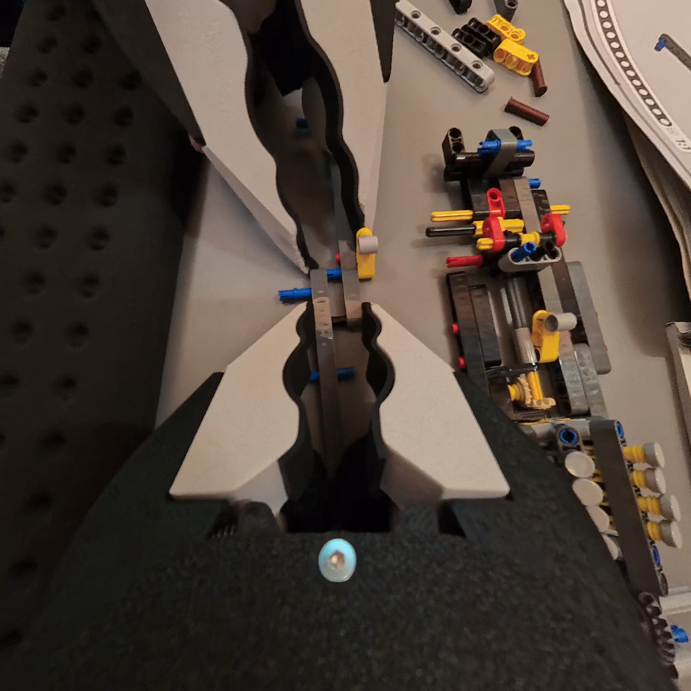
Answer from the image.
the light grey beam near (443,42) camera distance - 17.5 cm
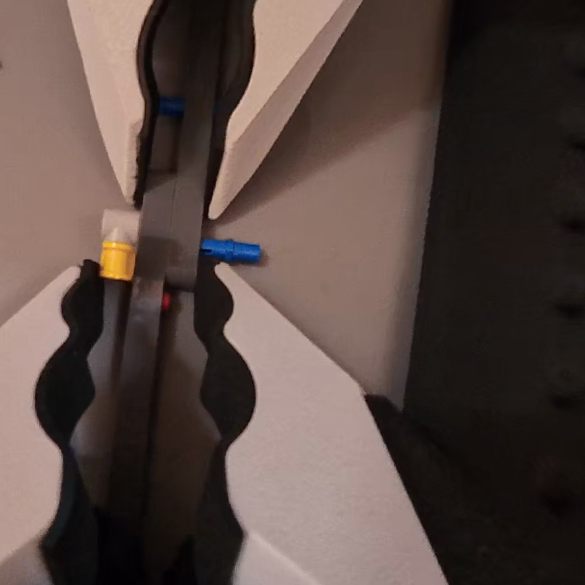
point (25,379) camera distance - 8.9 cm
